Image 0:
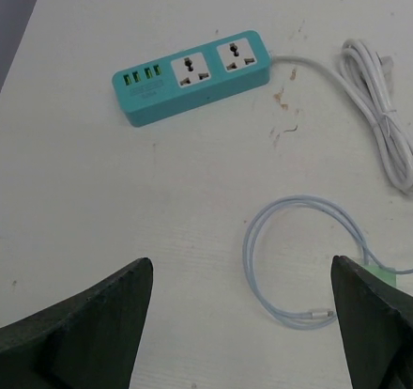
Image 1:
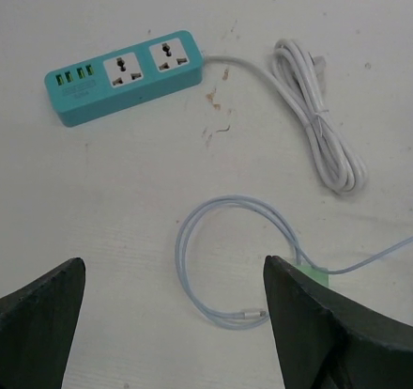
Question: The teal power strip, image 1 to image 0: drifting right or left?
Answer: right

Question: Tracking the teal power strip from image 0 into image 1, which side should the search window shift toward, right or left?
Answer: left

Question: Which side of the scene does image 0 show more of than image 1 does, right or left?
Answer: left

